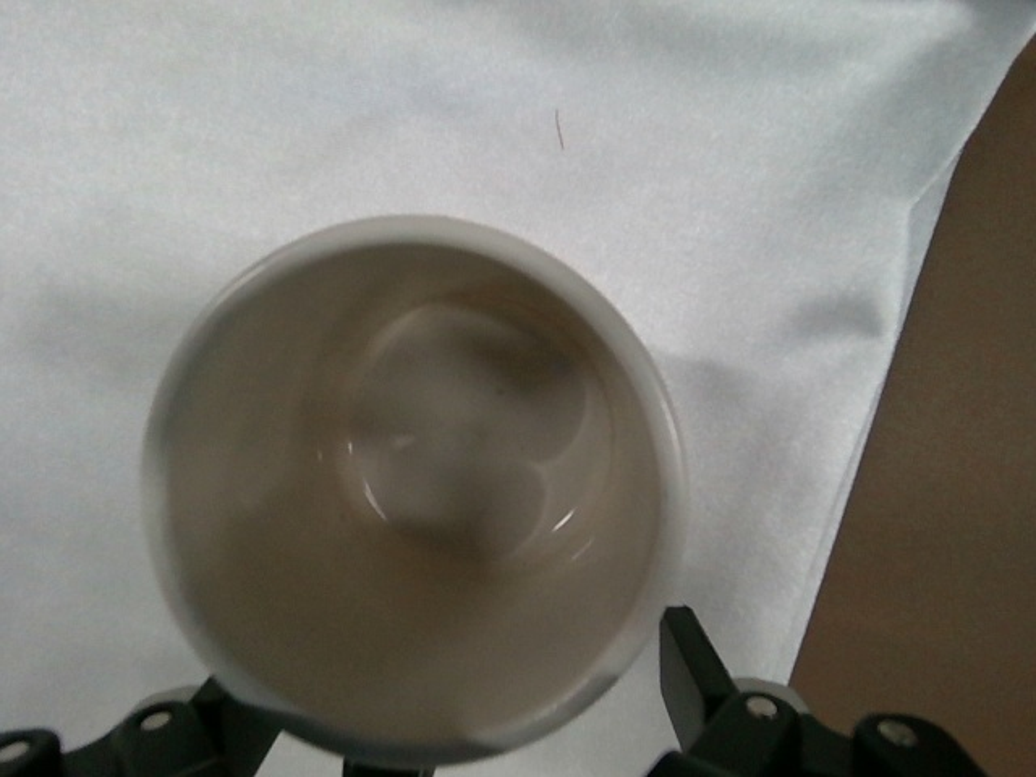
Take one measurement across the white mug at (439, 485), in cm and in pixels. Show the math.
Real span ≈ 12.9 cm
Edges: (151, 543), (677, 438)
Span in pixels = sqrt((677 - 151)^2 + (543 - 438)^2) = 536 px
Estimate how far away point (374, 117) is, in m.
0.19
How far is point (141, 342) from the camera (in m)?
0.20
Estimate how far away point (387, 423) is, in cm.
18.7
